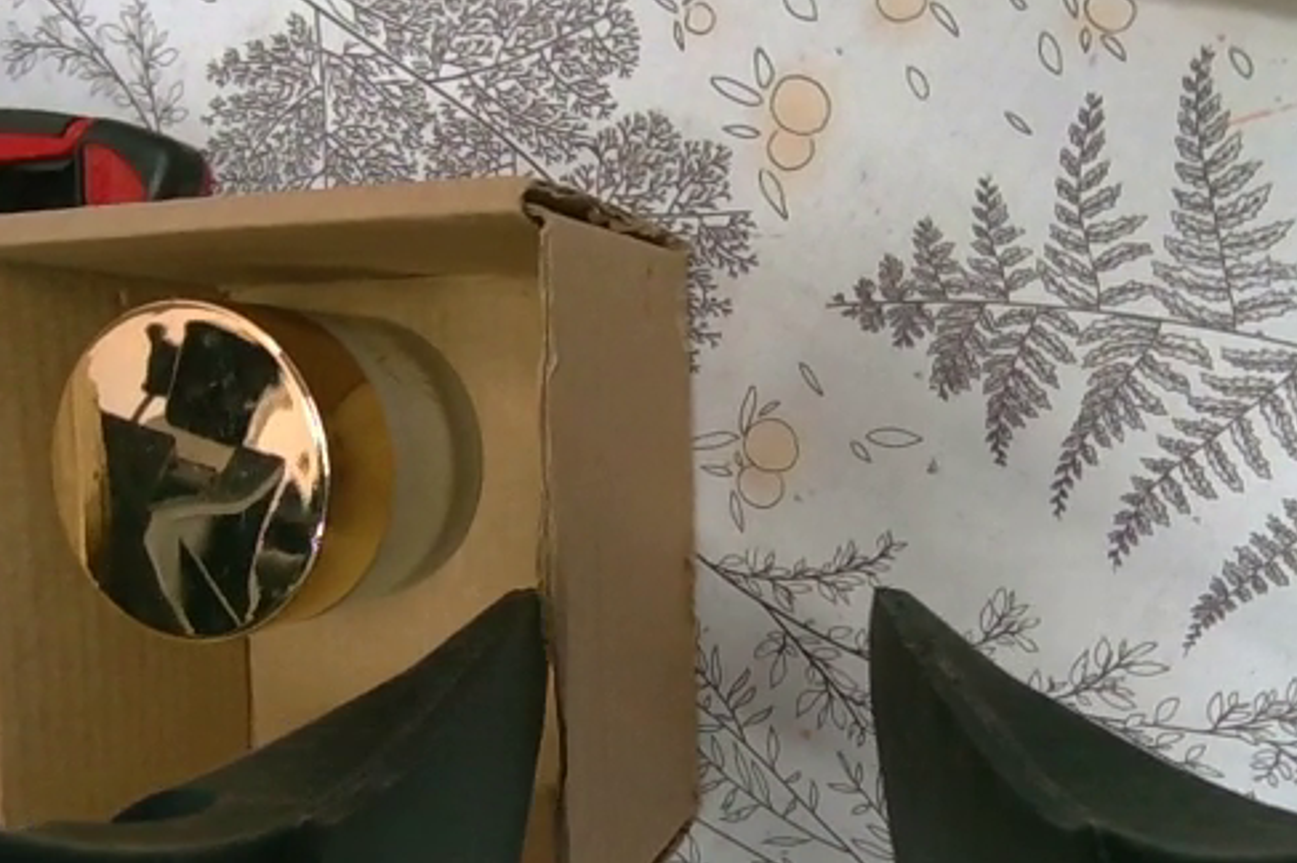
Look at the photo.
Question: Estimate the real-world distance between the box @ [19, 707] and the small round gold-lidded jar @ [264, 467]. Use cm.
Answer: 6.0

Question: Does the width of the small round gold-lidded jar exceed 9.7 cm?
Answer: No.

